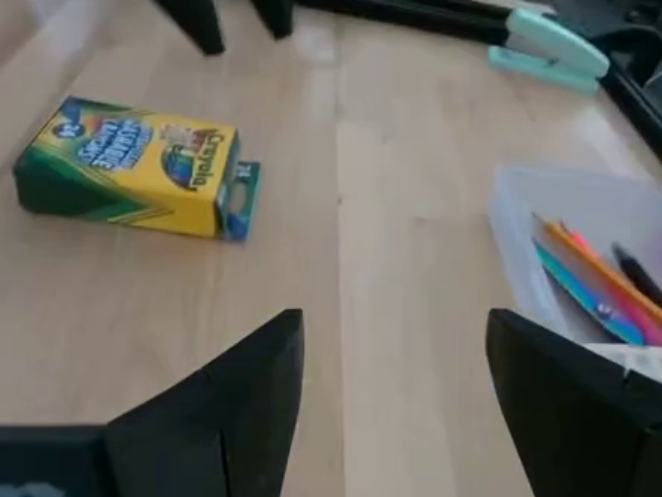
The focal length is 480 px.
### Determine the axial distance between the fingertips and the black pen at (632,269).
7.1 in.

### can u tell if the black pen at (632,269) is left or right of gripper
The black pen at (632,269)? right.

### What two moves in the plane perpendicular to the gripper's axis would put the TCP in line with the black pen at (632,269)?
You'd move 6.6 in right and 2.5 in down.

